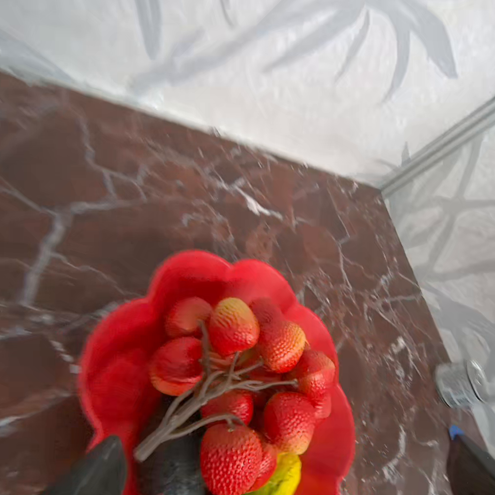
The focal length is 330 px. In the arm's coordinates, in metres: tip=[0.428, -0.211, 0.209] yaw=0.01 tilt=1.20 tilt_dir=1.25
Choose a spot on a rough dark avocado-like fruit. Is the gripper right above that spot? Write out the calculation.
Rough dark avocado-like fruit: at (173, 490)
Spot straight below the gripper: (86, 491)
Gap right in the picture ≈ 0.039 m
Gap up in the picture ≈ -0.001 m
Picture right, in the arm's axes = (cos(yaw), sin(yaw)) = (cos(0.01), sin(0.01)) = (1.000, 0.010)
Picture up, in the arm's axes = (-sin(yaw), cos(yaw)) = (-0.010, 1.000)
Move = gap right × picture right + gap up × picture up = 0.039 × (1.000, 0.010) + (-0.001) × (-0.010, 1.000) = (0.039, -0.001) m
Goal = tip + move = (0.428, -0.211) + (0.039, -0.001) = (0.467, -0.212) m
Distance to move = √(0.039² + (-0.001)²) = 0.039 m
Lined up (within 0.02 m)? 0.039 ≥ 0.02, so no
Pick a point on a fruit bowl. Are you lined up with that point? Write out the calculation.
Fruit bowl: at (118, 393)
Spot straight below the gripper: (86, 491)
Gap right in the picture ≈ -0.003 m
Gap up in the picture ≈ 0.052 m
Picture right, in the arm's axes = (cos(yaw), sin(yaw)) = (cos(0.01), sin(0.01)) = (1.000, 0.010)
Picture up, in the arm's axes = (-sin(yaw), cos(yaw)) = (-0.010, 1.000)
Move = gap right × picture right + gap up × picture up = -0.003 × (1.000, 0.010) + 0.052 × (-0.010, 1.000) = (-0.004, 0.052) m
Goal = tip + move = (0.428, -0.211) + (-0.004, 0.052) = (0.424, -0.159) m
Distance to move = √((-0.004)² + 0.052²) = 0.052 m
Lined up (within 0.02 m)? 0.052 ≥ 0.02, so no
